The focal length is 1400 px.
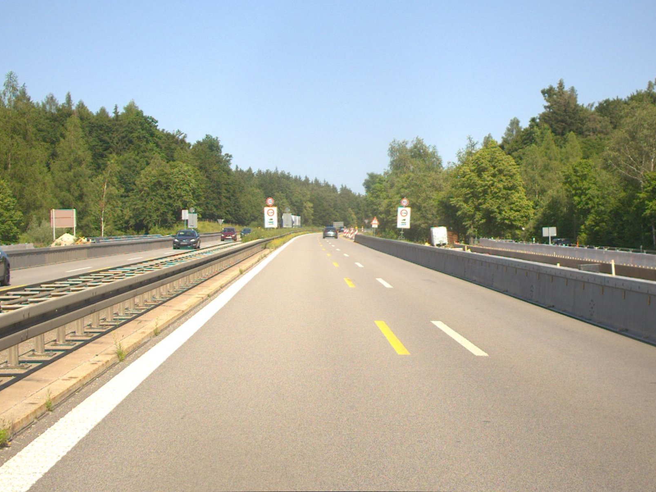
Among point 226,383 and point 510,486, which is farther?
point 226,383

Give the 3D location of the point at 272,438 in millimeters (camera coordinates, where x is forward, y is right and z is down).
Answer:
(9843, -393, 1336)

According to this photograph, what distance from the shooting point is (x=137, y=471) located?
8432 millimetres

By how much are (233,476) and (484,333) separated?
1140 centimetres

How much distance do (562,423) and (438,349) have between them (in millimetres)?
6103

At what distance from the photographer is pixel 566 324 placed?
70.3 ft

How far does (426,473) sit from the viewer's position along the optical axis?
8474mm

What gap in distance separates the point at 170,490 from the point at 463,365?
7554mm

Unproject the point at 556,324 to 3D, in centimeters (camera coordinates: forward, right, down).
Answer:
(2158, 351, 119)

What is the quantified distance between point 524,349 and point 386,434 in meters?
7.34

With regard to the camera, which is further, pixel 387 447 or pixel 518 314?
pixel 518 314

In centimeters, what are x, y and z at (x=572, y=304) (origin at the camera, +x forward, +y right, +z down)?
(2511, 438, 105)

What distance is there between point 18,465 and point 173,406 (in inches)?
112

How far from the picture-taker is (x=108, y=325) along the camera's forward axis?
18928 millimetres

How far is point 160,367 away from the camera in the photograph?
47.1 feet

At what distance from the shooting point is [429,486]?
318 inches

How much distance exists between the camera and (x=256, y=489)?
7.93 metres

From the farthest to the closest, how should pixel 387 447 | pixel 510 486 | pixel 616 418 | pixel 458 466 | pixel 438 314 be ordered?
pixel 438 314 → pixel 616 418 → pixel 387 447 → pixel 458 466 → pixel 510 486

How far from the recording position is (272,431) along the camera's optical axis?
10.1 metres

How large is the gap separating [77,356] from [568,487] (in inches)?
300

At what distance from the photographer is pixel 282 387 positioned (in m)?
12.7

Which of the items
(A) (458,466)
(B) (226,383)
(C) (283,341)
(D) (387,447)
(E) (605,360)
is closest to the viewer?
(A) (458,466)

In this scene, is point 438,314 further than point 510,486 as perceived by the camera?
Yes
